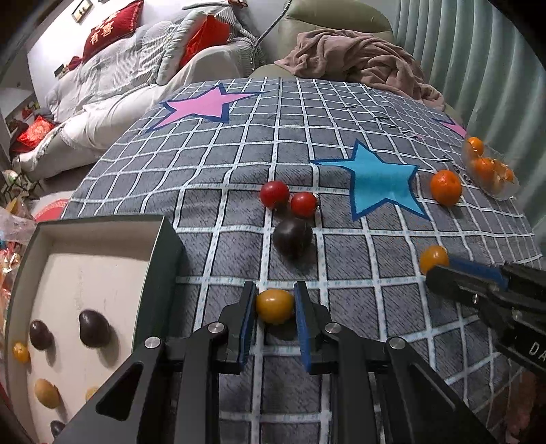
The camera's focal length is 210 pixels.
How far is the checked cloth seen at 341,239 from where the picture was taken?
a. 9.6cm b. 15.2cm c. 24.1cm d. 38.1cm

b. 15.2cm

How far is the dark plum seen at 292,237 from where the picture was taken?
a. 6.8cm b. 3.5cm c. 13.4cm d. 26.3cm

c. 13.4cm

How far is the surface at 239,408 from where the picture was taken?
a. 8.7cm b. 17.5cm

a. 8.7cm

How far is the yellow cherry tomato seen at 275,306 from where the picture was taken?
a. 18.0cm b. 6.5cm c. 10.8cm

c. 10.8cm

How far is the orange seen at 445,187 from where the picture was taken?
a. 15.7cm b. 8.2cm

a. 15.7cm

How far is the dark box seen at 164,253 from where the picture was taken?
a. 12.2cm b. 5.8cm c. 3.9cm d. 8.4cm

a. 12.2cm

